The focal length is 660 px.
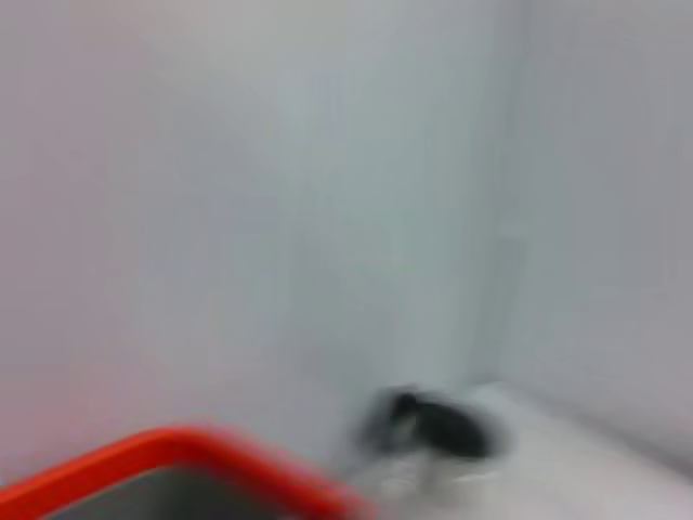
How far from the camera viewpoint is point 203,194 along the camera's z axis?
15.63 inches

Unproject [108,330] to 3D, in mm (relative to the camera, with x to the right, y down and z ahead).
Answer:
(-131, 38, 377)

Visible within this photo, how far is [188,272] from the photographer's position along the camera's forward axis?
407 millimetres

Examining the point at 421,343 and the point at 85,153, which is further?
the point at 421,343

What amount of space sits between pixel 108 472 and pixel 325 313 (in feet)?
0.697

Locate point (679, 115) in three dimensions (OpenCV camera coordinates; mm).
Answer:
(347, -152, 681)

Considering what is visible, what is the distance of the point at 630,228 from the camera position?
0.737 metres

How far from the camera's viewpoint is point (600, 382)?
805mm

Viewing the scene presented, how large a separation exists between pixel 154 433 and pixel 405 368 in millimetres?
331

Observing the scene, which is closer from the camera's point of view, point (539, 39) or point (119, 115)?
point (119, 115)

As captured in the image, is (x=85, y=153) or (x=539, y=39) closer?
(x=85, y=153)

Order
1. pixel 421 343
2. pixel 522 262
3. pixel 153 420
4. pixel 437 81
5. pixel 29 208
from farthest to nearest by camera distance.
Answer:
pixel 522 262 → pixel 421 343 → pixel 437 81 → pixel 153 420 → pixel 29 208

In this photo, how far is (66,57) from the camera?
1.025 ft

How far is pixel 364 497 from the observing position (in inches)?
24.37

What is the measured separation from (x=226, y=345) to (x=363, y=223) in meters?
0.155

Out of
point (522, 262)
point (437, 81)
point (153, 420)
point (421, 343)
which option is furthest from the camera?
point (522, 262)

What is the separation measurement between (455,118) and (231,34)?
0.280 m

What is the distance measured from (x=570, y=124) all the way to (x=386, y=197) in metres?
0.307

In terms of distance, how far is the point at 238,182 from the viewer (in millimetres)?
416

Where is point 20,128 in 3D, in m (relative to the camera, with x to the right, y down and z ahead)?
(-0.146, -0.062, 0.305)

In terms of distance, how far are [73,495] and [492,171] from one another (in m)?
0.506

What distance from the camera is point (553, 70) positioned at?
0.734m

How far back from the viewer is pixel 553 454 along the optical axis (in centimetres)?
73.8
